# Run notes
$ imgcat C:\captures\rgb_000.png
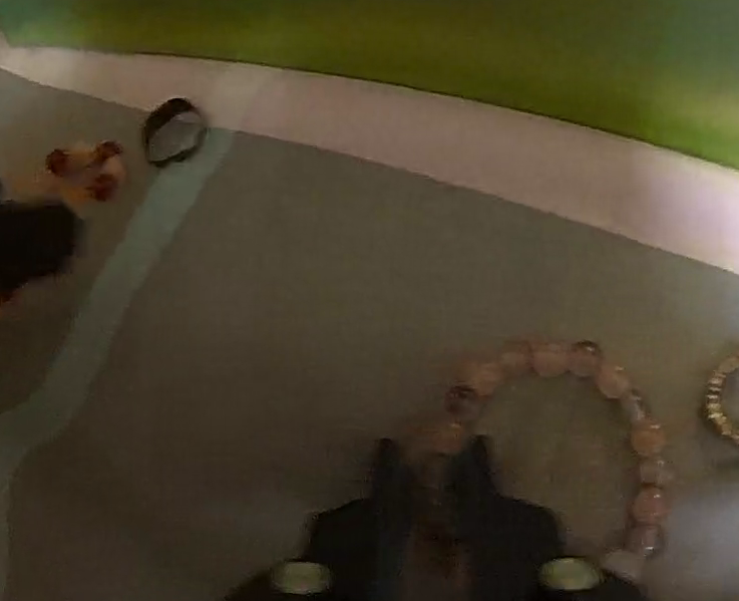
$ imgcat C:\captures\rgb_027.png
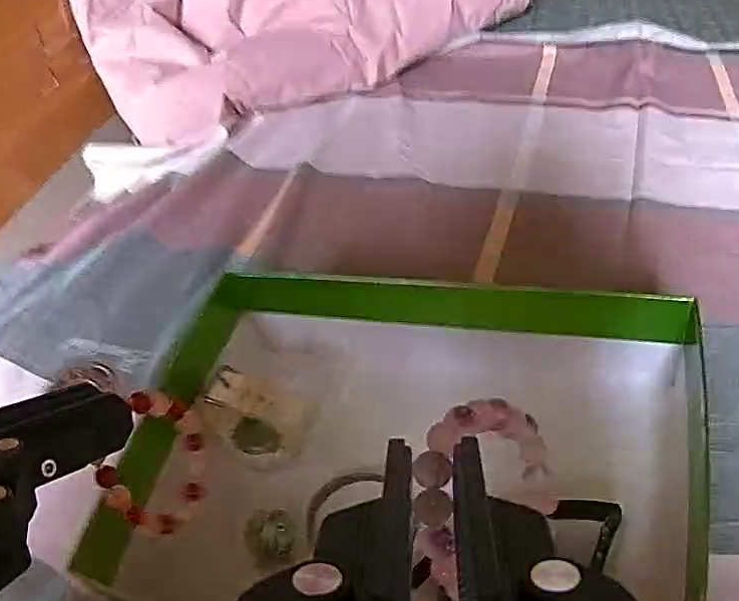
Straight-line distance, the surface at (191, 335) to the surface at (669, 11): 733 mm.
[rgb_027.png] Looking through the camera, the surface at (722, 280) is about 365 mm away.
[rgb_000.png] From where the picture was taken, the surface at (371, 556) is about 81 mm away.
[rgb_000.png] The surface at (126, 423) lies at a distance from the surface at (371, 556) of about 78 mm.
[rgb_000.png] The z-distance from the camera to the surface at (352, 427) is 129 mm.
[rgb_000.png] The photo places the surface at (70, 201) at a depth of 164 mm.
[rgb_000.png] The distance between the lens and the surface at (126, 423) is 134 mm.
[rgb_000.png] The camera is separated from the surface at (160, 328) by 144 mm.
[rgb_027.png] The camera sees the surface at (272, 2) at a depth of 636 mm.
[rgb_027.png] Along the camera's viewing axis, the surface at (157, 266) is 506 mm out.
